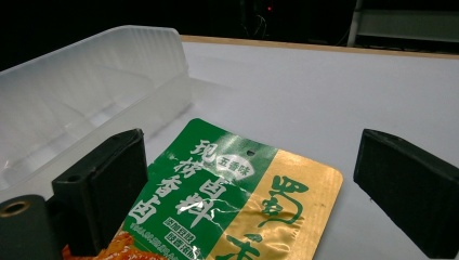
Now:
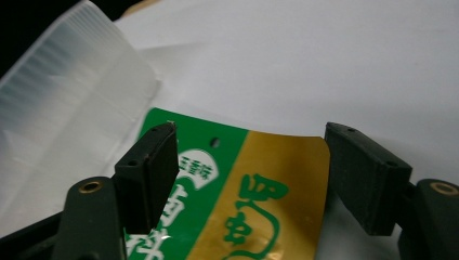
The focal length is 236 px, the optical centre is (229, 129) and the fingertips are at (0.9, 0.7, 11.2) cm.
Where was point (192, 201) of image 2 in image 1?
[233, 187]
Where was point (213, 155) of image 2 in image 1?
[250, 160]
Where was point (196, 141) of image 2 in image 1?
[235, 149]
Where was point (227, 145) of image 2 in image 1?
[261, 155]
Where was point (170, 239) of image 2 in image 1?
[216, 208]
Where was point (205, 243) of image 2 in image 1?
[246, 213]
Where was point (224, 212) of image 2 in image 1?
[260, 196]
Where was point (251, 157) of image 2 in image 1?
[280, 166]
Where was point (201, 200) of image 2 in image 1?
[241, 187]
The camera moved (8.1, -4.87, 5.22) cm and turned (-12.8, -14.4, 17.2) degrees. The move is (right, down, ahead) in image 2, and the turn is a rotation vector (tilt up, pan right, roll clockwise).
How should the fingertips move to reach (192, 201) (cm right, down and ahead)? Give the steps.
Same point in image 1: (233, 187)
Lens distortion: small
Without the rotation = (233, 187) rotated by (12.8, 14.4, -17.2) degrees = (302, 122)
Disparity in x = 302 - 192 = 110 px
Pixels from centre = 302 - 229 = 73 px
Depth = (focal length × move right - pixels from centre × move ahead) / disparity = (236 × 8.1 - 73 × 5.22) / 110 = (1911.6 - 381.06) / 110 = 1530.54 / 110 = 13.9 cm
Right of the camera = (x - centre x) × depth / focal length = (192 - 229) × 13.9 / 236 = -2.2 cm
Down from the camera = (y - centre y) × depth / focal length = (201 - 129) × 13.9 / 236 = 4.2 cm
From the fingertips = (right, down, depth) - fingertips = (-2.2, 4.2, 13.9) - (0.9, 0.7, 11.2) = (-3.1, 3.5, 2.7) cm
Would the fingertips close on that exact spot? no
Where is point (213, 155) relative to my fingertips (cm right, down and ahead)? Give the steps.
Same point in image 1: (250, 160)
Lens distortion: small
Without the rotation = (250, 160) rotated by (12.8, 14.4, -17.2) degrees = (313, 90)
Disparity in x = 313 - 213 = 100 px
Pixels from centre = 313 - 229 = 84 px
Depth = (focal length × move right - pixels from centre × move ahead) / disparity = (236 × 8.1 - 84 × 5.22) / 100 = (1911.6 - 438.48) / 100 = 1473.12 / 100 = 14.7 cm
Right of the camera = (x - centre x) × depth / focal length = (213 - 229) × 14.7 / 236 = -1.0 cm
Down from the camera = (y - centre y) × depth / focal length = (155 - 129) × 14.7 / 236 = 1.6 cm
From the fingertips = (right, down, depth) - fingertips = (-1.0, 1.6, 14.7) - (0.9, 0.7, 11.2) = (-1.9, 0.9, 3.5) cm
Would the fingertips close on that exact spot? no
